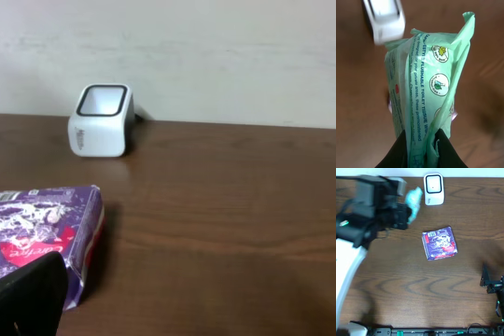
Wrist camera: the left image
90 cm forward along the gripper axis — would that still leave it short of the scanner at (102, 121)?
Nope.
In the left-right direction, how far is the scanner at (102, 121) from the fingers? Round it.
Left 17 cm.
